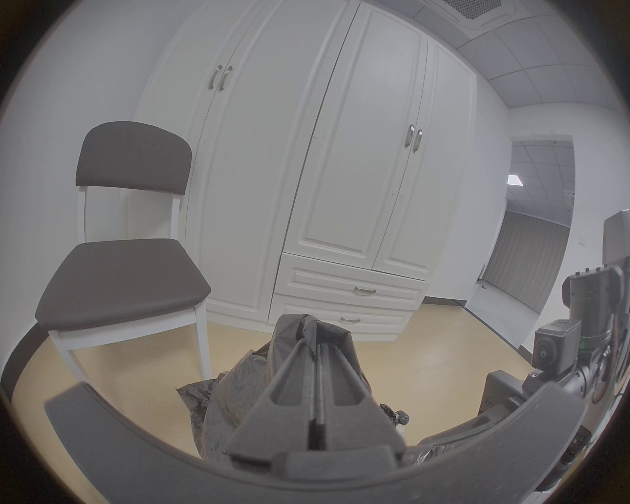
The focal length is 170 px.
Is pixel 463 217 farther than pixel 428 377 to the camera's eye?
Yes

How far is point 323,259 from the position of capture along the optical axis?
0.687m

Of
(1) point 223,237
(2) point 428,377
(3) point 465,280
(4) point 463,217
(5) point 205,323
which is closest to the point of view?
(5) point 205,323

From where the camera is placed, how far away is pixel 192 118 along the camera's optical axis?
1.432ft

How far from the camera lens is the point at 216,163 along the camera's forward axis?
513mm

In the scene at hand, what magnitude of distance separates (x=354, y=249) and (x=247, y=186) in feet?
1.584

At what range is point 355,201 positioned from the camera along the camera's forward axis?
63.1 cm

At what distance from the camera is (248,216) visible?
1.947 ft

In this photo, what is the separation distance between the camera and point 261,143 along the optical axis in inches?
20.27

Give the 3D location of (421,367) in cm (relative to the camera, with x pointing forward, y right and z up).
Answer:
(75.7, 61.4, -65.8)

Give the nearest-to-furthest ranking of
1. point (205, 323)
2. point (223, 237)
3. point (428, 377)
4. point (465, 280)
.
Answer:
point (205, 323), point (223, 237), point (428, 377), point (465, 280)

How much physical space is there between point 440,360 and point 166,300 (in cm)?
137.7

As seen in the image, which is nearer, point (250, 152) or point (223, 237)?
point (250, 152)

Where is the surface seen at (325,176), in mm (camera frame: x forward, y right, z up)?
(585, 40, 277)

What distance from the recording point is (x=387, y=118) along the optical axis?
1.740 feet

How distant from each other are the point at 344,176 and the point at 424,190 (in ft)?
1.255

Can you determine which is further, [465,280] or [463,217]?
[465,280]

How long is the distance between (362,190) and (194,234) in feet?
2.230

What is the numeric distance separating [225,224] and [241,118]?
393mm

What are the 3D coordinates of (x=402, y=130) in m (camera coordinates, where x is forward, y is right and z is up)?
(0.553, 0.360, 0.498)

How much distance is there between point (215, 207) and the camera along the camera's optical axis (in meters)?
0.564

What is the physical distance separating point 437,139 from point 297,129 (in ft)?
2.055

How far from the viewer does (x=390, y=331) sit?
90.1 cm
